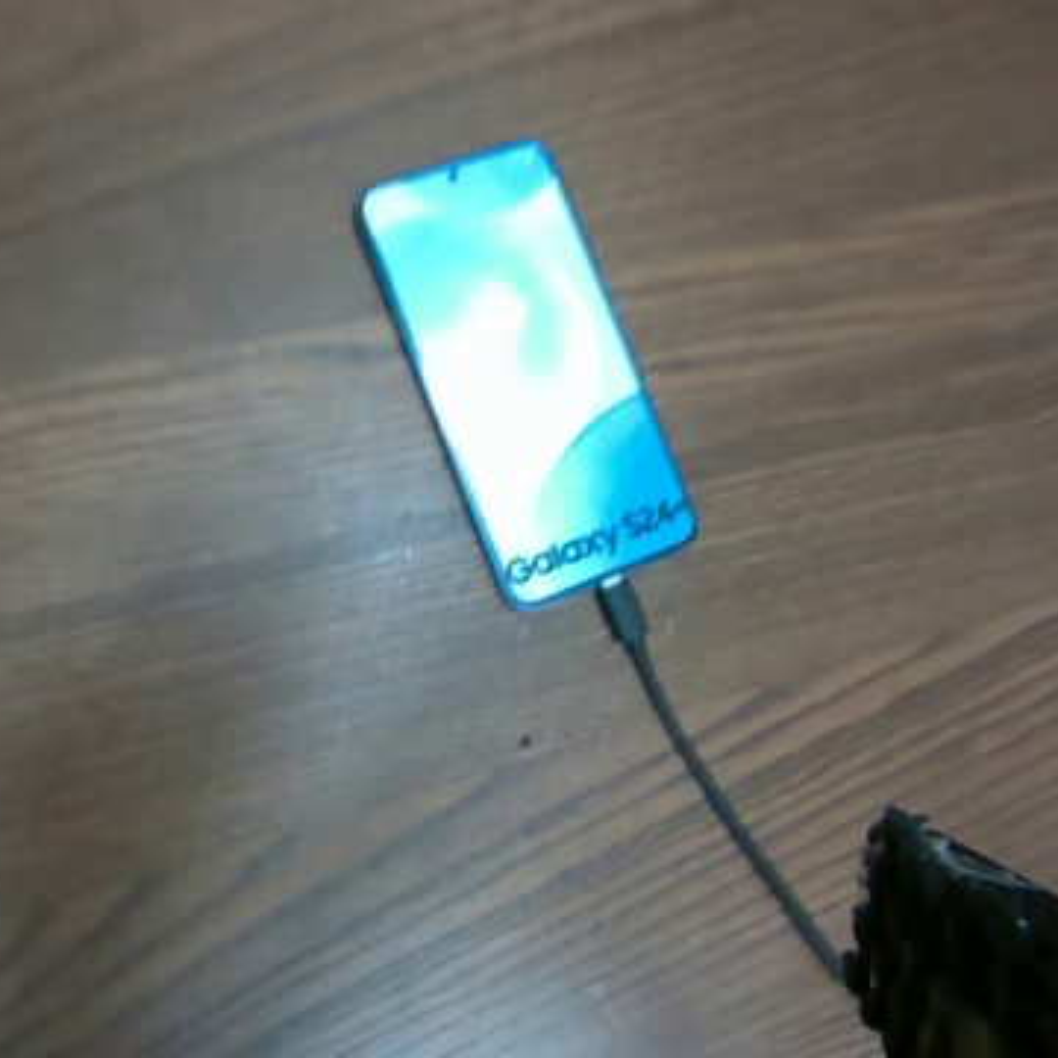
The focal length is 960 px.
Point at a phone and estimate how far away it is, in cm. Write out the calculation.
Location: (486, 265)
Opposite edges: (446, 165), (607, 575)
Span in pixels = sqrt((607 - 446)^2 + (575 - 165)^2) = 440 px
Physical span: about 15.7 cm
Distance from the camera = focal length * physical span / span in pixels = 960 * 15.7 / 440 = 34.3 cm
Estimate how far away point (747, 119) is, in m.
0.37
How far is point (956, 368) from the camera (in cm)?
37.6
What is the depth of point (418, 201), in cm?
33.8
